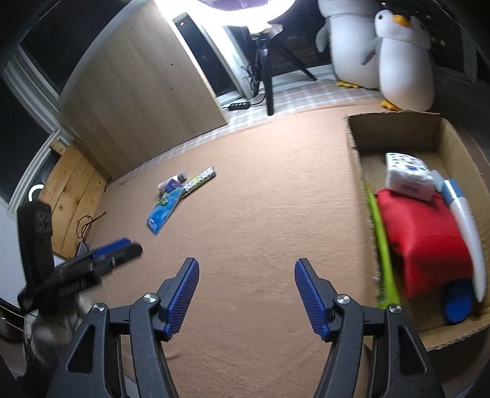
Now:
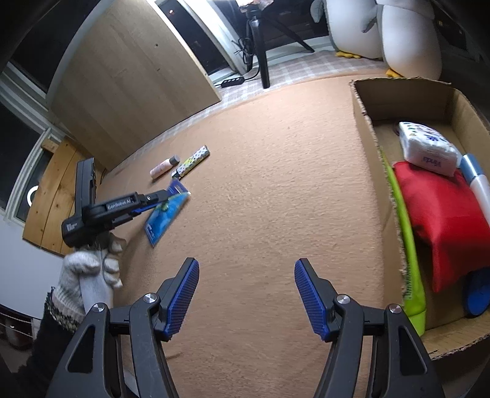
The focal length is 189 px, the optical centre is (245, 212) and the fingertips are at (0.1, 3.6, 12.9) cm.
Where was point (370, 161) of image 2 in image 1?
[357, 188]
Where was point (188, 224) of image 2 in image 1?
[194, 237]
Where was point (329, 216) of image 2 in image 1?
[320, 235]
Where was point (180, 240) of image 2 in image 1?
[185, 251]
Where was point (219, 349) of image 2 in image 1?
[216, 350]
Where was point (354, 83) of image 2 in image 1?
[348, 118]
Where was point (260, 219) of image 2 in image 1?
[259, 236]
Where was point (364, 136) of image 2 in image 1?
[353, 167]
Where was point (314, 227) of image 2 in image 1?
[305, 244]
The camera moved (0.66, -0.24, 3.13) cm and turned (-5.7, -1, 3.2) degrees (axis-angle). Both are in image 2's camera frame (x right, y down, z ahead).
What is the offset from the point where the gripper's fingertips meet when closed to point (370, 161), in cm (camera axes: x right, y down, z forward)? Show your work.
Same point in image 1: (357, 188)
Lens distortion: too large to triangulate
Depth ≈ 16.2 cm
Right of the camera ≈ 13.1 cm
Down from the camera ≈ -5.3 cm
Offset = (right, down, depth) - fingertips = (13.1, -5.3, 16.2) - (0.1, 3.6, 12.9) = (13.0, -8.9, 3.3) cm
Between the fingers? no
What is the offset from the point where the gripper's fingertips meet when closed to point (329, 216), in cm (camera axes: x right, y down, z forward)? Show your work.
Same point in image 1: (320, 235)
Lens distortion: small
With the camera's turn undone = (320, 235) rotated by (5.7, 1, -3.2) degrees = (324, 212)
Parallax in x = 324 - 329 = -5 px, too small to triangulate
Depth ≈ 17.9 cm
Right of the camera ≈ 8.6 cm
Down from the camera ≈ 0.4 cm
Offset = (right, down, depth) - fingertips = (8.6, 0.4, 17.9) - (0.1, 3.6, 12.9) = (8.5, -3.2, 5.0) cm
Between the fingers? no
